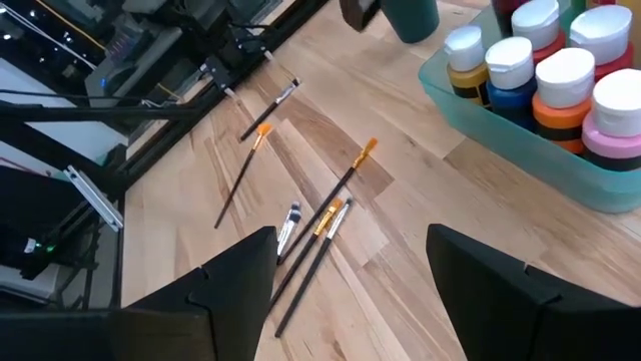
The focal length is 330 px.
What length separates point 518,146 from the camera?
0.786ft

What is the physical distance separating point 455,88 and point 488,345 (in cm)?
22.8

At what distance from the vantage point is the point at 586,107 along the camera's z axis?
0.600ft

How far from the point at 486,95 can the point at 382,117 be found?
0.471 ft

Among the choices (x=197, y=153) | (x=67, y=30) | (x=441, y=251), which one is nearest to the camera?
(x=441, y=251)

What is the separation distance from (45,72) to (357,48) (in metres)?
3.56

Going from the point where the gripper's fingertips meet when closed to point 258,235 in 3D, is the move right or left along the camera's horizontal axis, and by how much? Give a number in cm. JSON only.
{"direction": "left", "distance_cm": 3.0}

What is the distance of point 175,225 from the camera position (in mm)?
500

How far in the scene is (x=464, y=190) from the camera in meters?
0.28

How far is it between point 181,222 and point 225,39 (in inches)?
14.14

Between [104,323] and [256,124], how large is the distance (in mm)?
512

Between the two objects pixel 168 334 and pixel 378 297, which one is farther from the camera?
pixel 378 297

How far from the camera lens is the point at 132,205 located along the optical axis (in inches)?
24.59

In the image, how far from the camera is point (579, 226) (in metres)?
0.22

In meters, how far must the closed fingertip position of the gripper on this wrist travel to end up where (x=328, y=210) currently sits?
0.24

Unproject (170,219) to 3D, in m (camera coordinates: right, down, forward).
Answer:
(-0.250, 0.063, 0.518)

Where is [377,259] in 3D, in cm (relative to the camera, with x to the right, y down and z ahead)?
(4.5, 7.0, 28.9)

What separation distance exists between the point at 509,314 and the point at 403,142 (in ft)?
0.95

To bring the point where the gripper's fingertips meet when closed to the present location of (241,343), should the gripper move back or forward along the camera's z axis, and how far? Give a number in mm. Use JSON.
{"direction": "back", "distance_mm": 35}

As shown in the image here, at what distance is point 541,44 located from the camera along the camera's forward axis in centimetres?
21.2

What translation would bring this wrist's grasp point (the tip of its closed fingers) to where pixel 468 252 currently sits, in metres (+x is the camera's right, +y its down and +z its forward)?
(0.025, 0.000, -0.027)

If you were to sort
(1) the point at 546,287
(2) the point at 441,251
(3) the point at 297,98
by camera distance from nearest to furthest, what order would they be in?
(1) the point at 546,287 → (2) the point at 441,251 → (3) the point at 297,98

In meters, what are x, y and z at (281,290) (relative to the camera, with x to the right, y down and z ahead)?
(-0.045, 0.110, 0.324)

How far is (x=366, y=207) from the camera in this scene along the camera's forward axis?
32.6cm

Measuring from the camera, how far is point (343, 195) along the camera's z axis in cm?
35.1

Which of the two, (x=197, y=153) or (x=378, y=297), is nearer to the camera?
(x=378, y=297)
